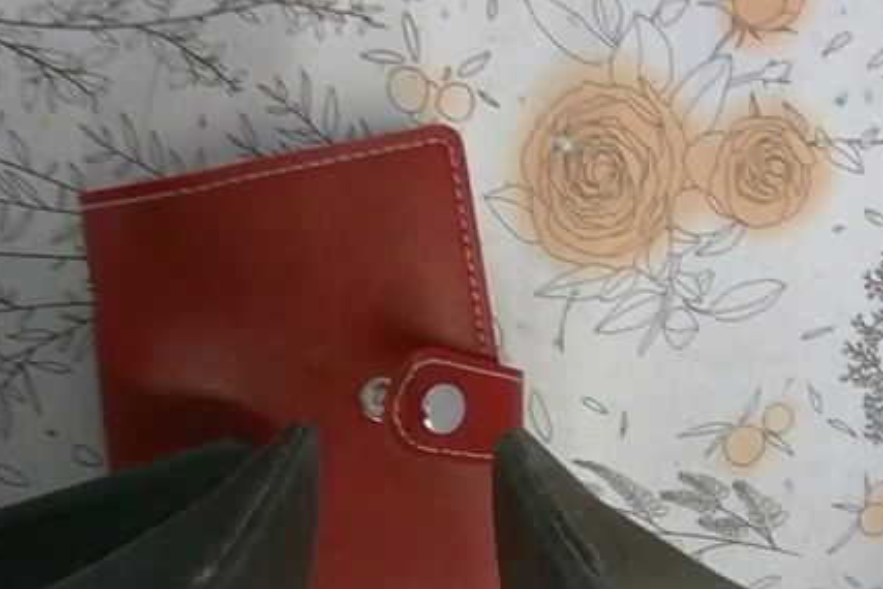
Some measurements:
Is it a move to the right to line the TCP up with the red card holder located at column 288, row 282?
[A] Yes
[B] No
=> B
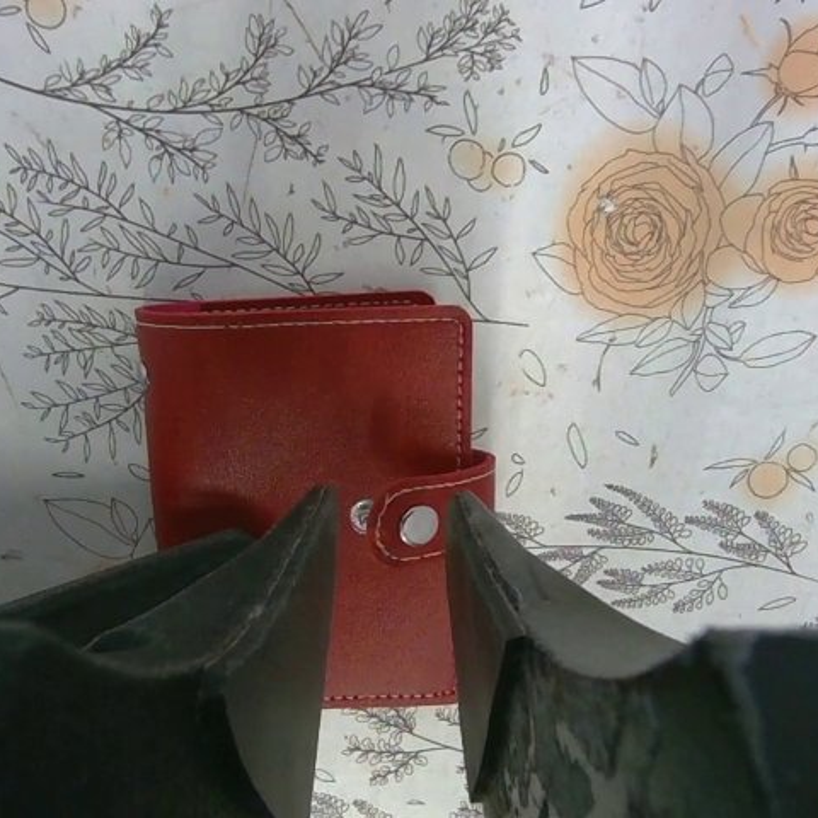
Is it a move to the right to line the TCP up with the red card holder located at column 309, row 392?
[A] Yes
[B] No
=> B
